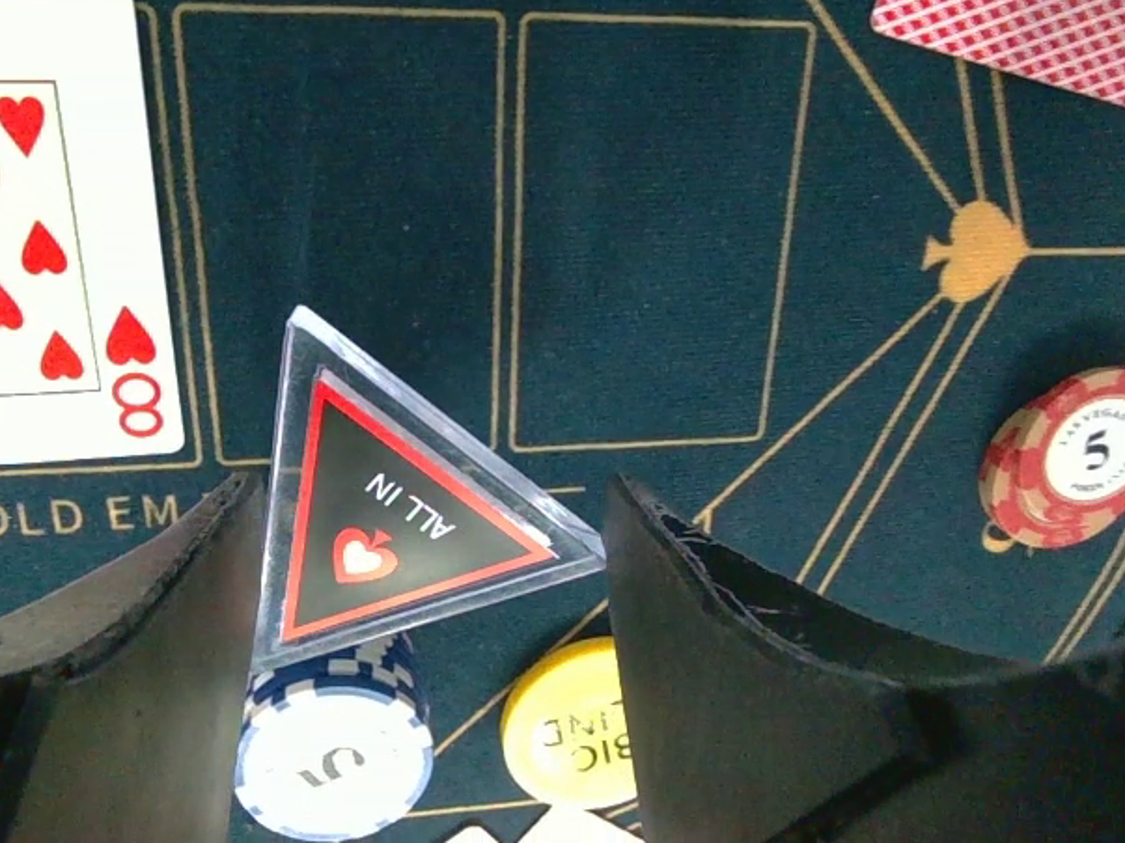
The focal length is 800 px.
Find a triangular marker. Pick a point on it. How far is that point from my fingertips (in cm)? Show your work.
Where the fingertips would meet: pixel (440, 492), depth: about 14.9 cm
Triangular marker: pixel (416, 534), depth: about 14.3 cm
Forward = object depth - fingertip depth = 14.3 - 14.9 = -0.6 cm
Right of the fingertips: about -0.4 cm
Down from the fingertips: about 0.7 cm
Total distance = sqrt(forward^2 + right^2 + down^2) = sqrt((-0.6)^2 + (-0.4)^2 + 0.7^2) = 1.0 cm
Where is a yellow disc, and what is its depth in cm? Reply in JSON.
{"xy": [566, 732], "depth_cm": 19.8}
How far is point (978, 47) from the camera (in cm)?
16.3
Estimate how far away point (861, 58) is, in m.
0.16
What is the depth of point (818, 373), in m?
0.18
